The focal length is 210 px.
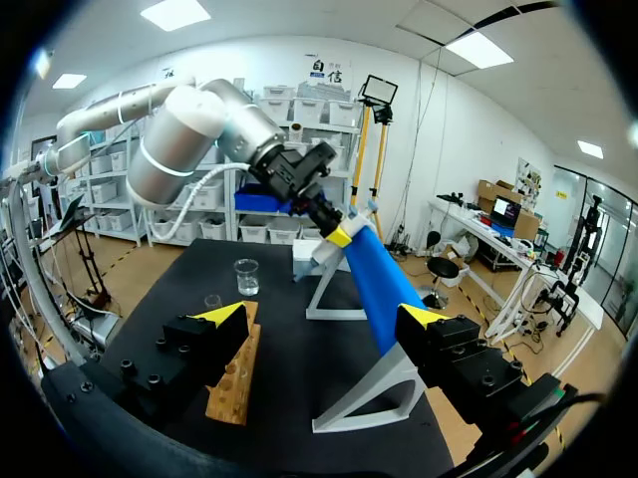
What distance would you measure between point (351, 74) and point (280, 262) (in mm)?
2342

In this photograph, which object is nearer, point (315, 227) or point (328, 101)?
point (328, 101)

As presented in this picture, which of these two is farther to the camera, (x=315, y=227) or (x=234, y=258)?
(x=315, y=227)

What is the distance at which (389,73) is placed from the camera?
1932 mm

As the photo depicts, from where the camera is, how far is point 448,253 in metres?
2.01

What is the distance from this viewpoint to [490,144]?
2331 millimetres

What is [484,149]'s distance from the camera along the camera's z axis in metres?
2.36

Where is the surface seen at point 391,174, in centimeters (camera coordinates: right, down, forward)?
(83.5, -71.1, 242.8)

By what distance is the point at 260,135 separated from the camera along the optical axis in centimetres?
27.8

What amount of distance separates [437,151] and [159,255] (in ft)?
12.04

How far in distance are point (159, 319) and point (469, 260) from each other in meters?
3.28

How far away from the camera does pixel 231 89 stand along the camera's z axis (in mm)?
265

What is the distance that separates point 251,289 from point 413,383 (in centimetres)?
46.2

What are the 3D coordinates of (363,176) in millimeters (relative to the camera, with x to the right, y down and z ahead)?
(469, -655, 2380)

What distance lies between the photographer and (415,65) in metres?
1.88

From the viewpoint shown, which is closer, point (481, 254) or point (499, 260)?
point (499, 260)

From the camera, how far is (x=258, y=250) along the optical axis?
0.77 meters
